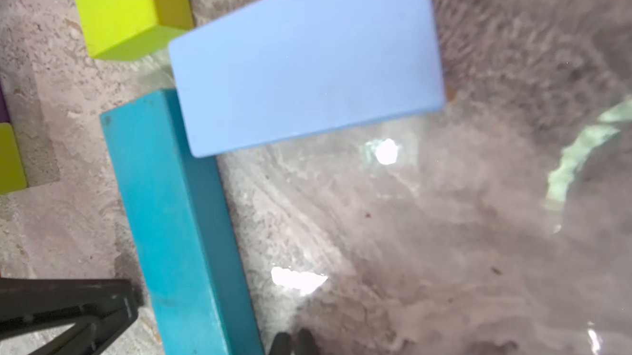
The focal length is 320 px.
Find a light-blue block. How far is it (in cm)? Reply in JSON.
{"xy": [170, 186], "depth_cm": 9.0}
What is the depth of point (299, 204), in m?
0.089
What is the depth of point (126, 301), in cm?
12.5
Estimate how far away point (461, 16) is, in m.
0.065
